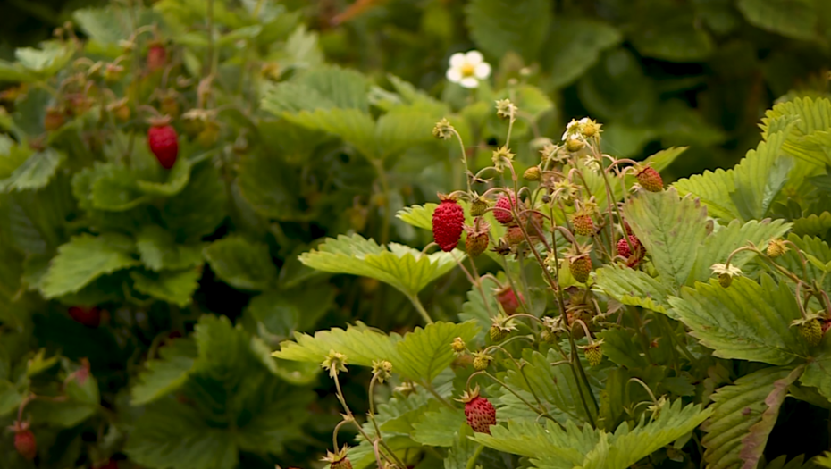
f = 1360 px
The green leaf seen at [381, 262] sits 46.9 cm from the camera.
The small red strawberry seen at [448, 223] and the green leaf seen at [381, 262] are 4.1 cm apart.
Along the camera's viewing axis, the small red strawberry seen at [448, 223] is 43.7 cm out.
